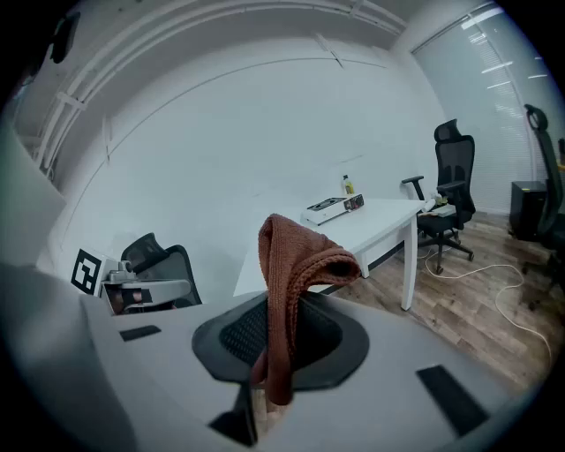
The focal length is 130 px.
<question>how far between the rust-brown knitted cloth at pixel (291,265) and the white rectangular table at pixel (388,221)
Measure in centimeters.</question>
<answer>56.4 cm</answer>
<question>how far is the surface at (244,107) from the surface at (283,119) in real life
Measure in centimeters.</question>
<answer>31.9 cm</answer>
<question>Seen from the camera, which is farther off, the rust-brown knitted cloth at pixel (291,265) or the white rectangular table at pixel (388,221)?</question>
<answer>the white rectangular table</answer>
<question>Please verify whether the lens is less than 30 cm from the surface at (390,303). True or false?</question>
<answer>false</answer>
